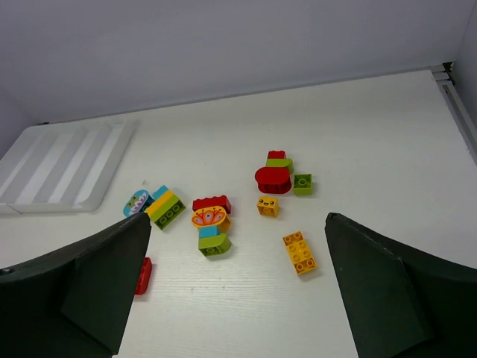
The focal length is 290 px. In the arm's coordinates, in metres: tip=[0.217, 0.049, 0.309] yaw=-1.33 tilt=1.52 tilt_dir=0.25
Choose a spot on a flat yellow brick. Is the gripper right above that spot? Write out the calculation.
Flat yellow brick: at (299, 252)
Where the gripper would land: (298, 333)
Error right in the image ≈ 0.015 m
Error up in the image ≈ 0.107 m
Image right, in the arm's axes = (cos(yaw), sin(yaw)) = (cos(-1.33), sin(-1.33)) = (0.238, -0.971)
Image up, in the arm's axes = (-sin(yaw), cos(yaw)) = (0.971, 0.238)
Move = error right × image right + error up × image up = 0.015 × (0.238, -0.971) + 0.107 × (0.971, 0.238) = (0.107, 0.011) m
New position = tip + move = (0.217, 0.049) + (0.107, 0.011) = (0.324, 0.060) m
Length of the move = √(0.107² + 0.011²) = 0.108 m
Lined up (within 0.02 m)? 0.108 ≥ 0.02, so no
